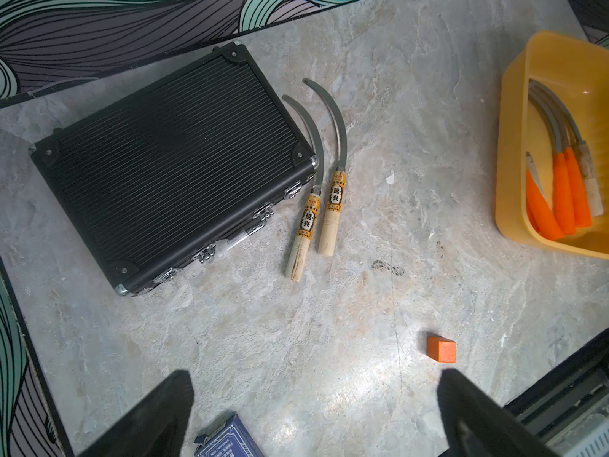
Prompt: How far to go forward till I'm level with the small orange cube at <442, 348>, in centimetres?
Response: about 20.9 cm

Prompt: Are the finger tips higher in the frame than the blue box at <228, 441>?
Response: yes

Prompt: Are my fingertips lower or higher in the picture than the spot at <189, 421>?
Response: higher

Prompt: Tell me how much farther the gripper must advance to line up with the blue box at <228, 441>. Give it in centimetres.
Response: about 12.2 cm

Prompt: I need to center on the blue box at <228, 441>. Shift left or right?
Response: left

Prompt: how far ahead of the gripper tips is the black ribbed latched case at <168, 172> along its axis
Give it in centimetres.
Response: about 26.0 cm

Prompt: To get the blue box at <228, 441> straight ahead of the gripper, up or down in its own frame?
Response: down

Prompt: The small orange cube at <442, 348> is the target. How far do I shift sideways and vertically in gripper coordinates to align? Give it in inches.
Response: 7.6 in to the right, 9.1 in down

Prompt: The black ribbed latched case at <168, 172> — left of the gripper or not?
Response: yes

